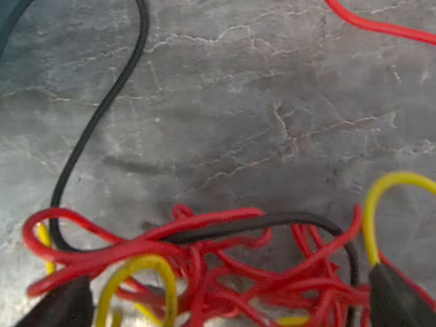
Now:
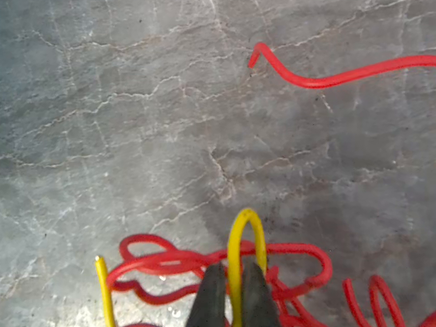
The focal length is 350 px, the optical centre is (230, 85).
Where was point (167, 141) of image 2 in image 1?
[229, 91]
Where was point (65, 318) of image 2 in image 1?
hidden
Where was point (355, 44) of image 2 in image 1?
[429, 20]
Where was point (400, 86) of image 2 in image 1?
out of view
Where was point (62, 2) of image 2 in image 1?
out of view
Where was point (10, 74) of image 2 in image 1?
out of view
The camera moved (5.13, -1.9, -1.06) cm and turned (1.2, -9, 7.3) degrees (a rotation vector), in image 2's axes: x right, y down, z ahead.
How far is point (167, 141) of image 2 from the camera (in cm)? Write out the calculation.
In image 1: (229, 91)
Lens distortion: small
With the camera's turn undone = (229, 91) rotated by (-1.2, 9, -7.3) degrees = (286, 95)
Disparity in x = 286 − 167 = 119 px
Pixels from centre = 286 − 230 = 56 px
Depth = (focal length × move right − pixels from centre × move ahead) / disparity = (350 × 5.13 − 56 × (-1.06)) / 119 = (1795.5 − (-59.36)) / 119 = 1854.86 / 119 = 15.6 cm
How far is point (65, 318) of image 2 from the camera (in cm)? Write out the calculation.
In image 1: hidden, so can't triangulate
Estimated depth ≈ 15.5 cm
